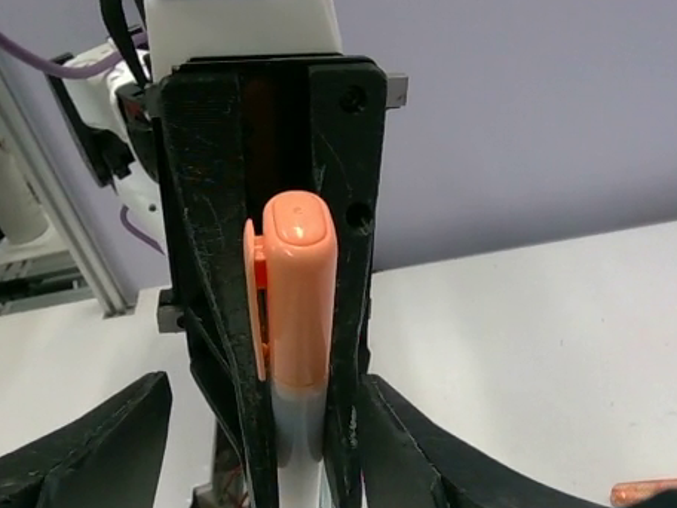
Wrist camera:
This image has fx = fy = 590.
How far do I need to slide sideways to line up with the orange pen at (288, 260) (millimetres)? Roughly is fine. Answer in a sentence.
The left/right gap between the gripper fingers and the orange pen at (288, 260) measures 7 mm to the right.
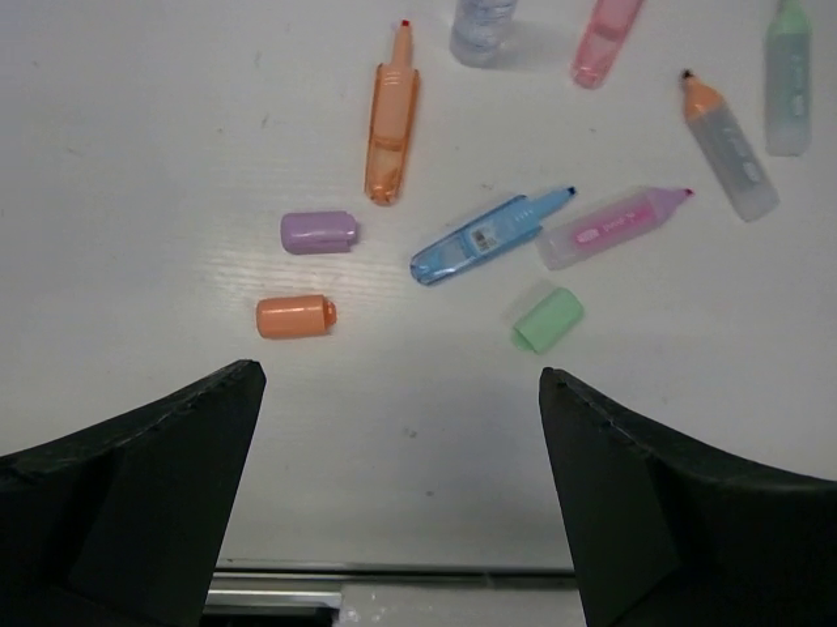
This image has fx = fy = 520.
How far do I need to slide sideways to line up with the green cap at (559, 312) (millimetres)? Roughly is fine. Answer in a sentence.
The left/right gap between the gripper fingers and the green cap at (559, 312) measures 89 mm to the right.
